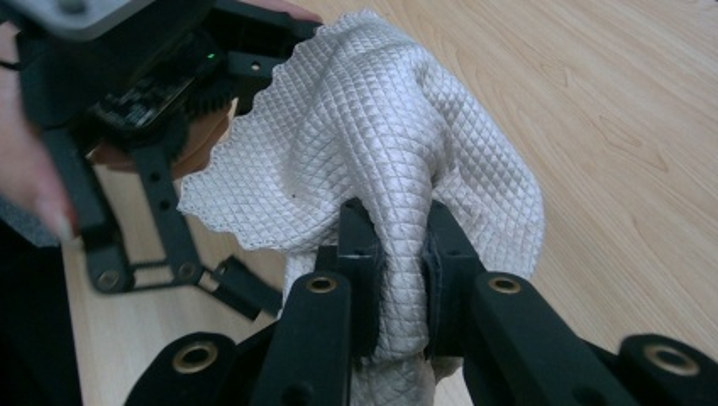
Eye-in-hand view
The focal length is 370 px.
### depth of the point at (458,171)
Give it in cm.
11.4 cm

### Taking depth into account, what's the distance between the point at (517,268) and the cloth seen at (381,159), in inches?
2.6 in

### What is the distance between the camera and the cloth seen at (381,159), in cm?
8.9 cm

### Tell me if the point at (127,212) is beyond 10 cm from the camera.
Yes

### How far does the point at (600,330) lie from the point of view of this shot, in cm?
21.4 cm

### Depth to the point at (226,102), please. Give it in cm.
14.5 cm

